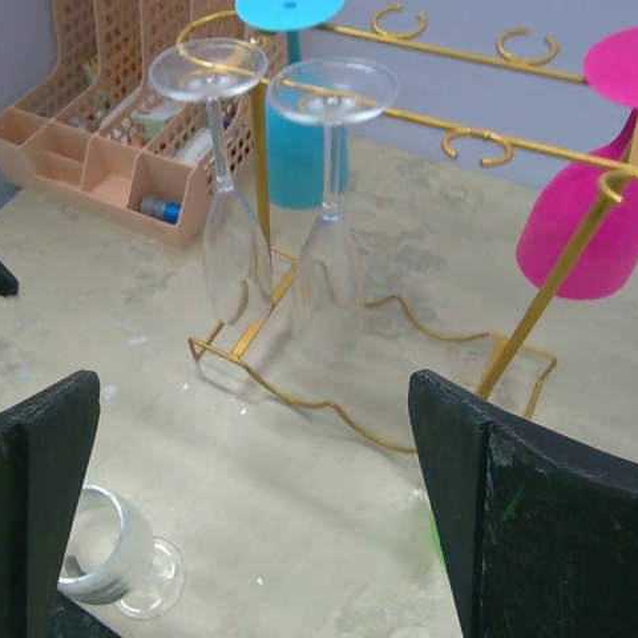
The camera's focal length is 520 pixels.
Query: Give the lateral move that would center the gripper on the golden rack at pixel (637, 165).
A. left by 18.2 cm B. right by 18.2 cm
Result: B.
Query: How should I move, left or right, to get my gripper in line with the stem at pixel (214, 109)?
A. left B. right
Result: A.
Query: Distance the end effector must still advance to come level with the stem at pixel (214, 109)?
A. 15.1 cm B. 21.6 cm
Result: B.
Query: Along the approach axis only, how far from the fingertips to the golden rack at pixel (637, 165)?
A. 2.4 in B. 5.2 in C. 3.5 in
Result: B.
